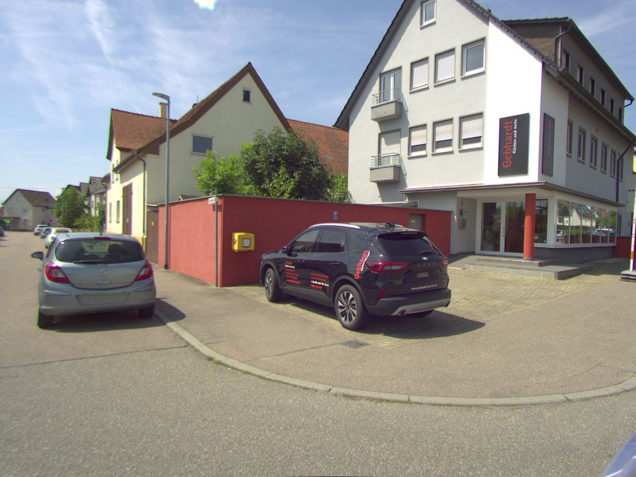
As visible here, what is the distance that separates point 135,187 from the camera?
70.7ft

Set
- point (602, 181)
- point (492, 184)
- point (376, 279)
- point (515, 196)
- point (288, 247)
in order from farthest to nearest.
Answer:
point (602, 181) > point (515, 196) > point (492, 184) > point (288, 247) > point (376, 279)

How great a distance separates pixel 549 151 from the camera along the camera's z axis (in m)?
13.5

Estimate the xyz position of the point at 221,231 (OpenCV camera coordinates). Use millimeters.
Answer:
(-2582, -166, 10642)

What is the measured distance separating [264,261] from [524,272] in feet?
28.2

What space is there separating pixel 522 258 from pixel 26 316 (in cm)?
1401

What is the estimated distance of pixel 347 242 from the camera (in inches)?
259

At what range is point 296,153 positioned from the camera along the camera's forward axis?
1432 centimetres

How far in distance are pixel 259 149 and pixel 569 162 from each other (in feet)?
40.5

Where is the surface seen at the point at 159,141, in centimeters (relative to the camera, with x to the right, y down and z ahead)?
(-767, -452, 1937)

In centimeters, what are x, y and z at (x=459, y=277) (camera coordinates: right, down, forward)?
(434, 115, 1193)

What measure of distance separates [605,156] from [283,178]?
55.2 ft

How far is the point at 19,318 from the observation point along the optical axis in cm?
689

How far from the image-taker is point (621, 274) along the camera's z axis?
13.2 meters

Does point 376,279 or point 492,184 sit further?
point 492,184

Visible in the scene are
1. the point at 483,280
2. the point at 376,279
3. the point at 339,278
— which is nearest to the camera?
the point at 376,279

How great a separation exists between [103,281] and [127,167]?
767 inches

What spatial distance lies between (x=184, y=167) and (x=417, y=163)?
11481 millimetres

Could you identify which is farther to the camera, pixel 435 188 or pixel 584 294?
pixel 435 188

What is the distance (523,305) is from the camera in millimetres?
8152

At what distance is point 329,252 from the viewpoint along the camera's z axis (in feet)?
22.4

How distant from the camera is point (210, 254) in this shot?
37.1 feet
